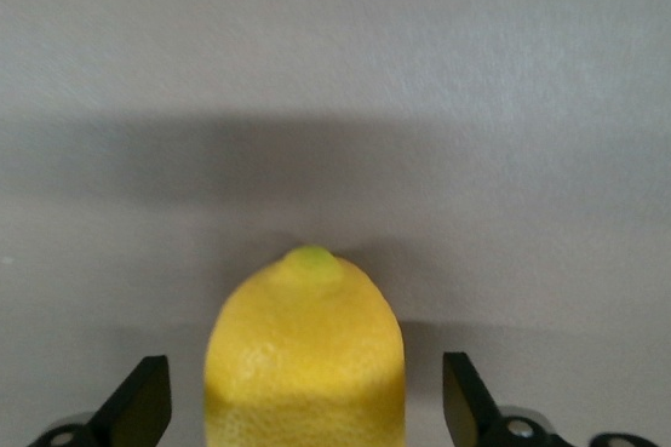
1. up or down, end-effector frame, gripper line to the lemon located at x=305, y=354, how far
Up: 2.1 cm.
